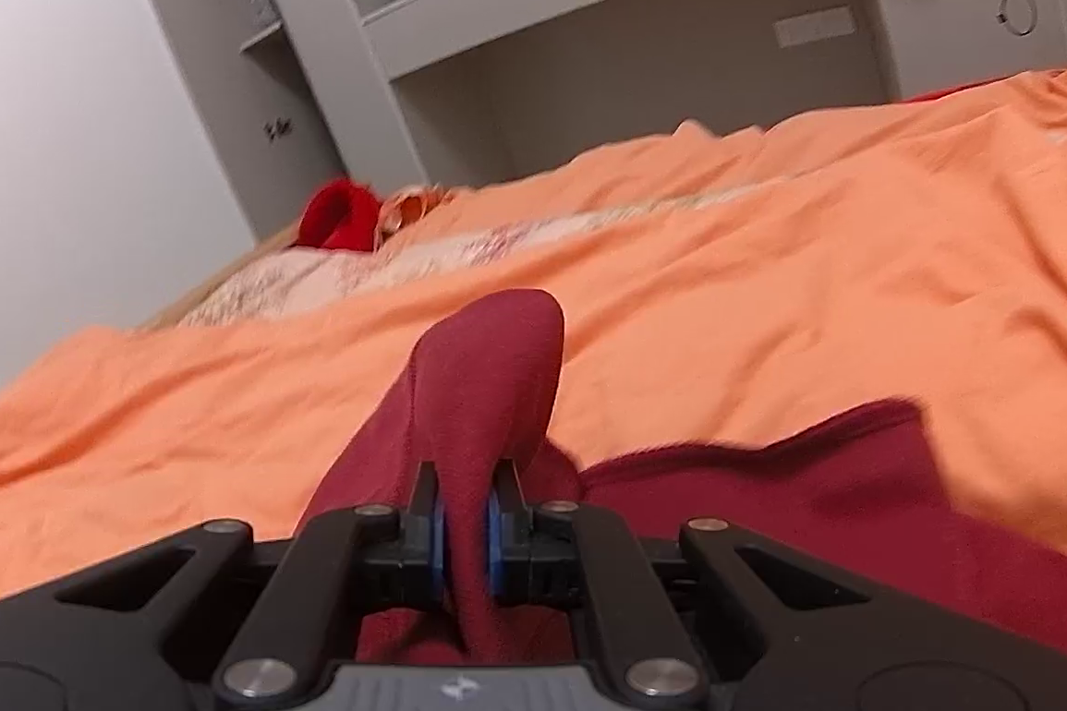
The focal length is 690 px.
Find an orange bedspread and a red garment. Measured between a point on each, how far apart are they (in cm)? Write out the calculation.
Orange bedspread: pixel (985, 258), depth ≈ 32.1 cm
Red garment: pixel (343, 211), depth ≈ 146.1 cm
Difference in the image plane ≈ 59.8 cm
Depth difference = 146.1 − 32.1 = 114.0 cm
Straight-line distance = √(difference in the image plane² + depth difference²) = √(59.8² + 114.0²) = 128.7 cm
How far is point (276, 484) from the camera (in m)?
0.46
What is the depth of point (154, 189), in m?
1.96
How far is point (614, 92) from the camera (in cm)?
224.9
